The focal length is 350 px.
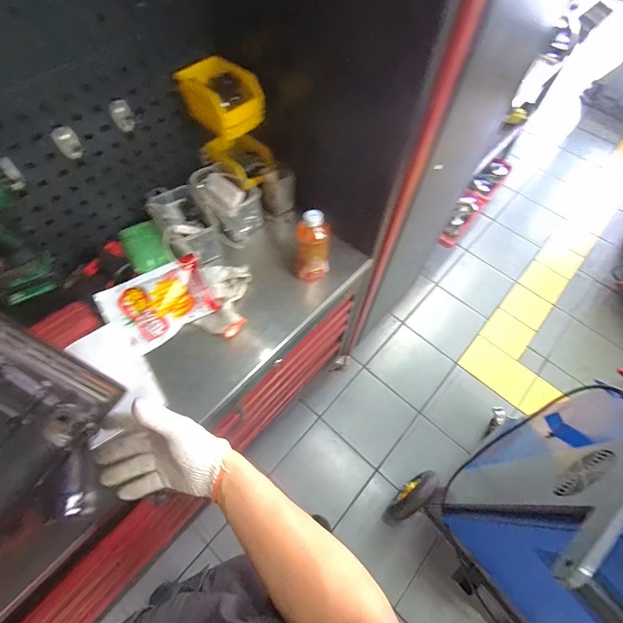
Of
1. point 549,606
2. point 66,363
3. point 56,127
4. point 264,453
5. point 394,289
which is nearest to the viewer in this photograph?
point 66,363

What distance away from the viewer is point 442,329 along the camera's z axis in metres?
1.720

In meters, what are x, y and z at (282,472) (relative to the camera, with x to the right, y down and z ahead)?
(-0.113, 0.635, 1.380)

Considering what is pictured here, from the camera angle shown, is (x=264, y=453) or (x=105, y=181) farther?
(x=264, y=453)

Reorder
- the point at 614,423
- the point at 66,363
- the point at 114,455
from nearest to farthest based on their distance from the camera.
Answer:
the point at 66,363 → the point at 114,455 → the point at 614,423

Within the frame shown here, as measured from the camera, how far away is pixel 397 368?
5.164ft

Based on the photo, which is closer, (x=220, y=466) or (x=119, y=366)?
(x=220, y=466)

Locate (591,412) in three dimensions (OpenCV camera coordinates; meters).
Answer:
(0.683, 0.248, 0.855)

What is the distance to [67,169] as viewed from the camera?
65.3cm

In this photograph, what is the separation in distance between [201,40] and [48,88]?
297 mm

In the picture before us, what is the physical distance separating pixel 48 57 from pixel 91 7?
102 mm

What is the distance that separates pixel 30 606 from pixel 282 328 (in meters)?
0.637

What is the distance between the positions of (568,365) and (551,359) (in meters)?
0.068

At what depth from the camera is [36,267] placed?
64.3cm

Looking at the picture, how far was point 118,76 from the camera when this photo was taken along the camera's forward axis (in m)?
0.621

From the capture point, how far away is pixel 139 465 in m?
0.466

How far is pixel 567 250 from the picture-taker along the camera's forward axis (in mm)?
1888

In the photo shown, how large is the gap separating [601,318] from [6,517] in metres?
2.174

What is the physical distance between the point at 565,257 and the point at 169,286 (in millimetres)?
2021

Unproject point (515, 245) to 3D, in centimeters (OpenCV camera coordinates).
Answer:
(110.6, -35.5, 189.4)

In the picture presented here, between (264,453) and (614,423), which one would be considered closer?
(614,423)

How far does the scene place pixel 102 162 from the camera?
2.289 feet

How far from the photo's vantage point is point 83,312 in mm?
705
